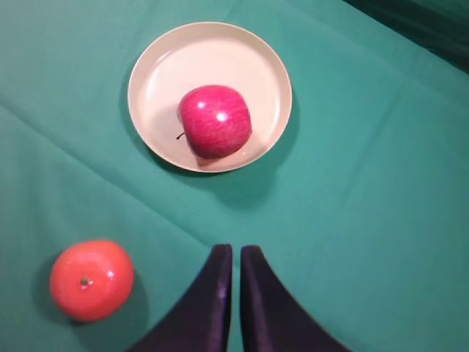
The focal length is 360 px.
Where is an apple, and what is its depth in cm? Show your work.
Position in the image: (215, 121)
Edge pixels: (204, 86), (228, 155)
Apparent span = sqrt((228 - 204)^2 + (155 - 86)^2) = 73 px
Actual span: about 7.4 cm
Distance = focal length * actual span / apparent span = 360 * 7.4 / 73 = 36.5 cm
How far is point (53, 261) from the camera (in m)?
0.340
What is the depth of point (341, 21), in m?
0.447
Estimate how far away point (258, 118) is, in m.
0.398
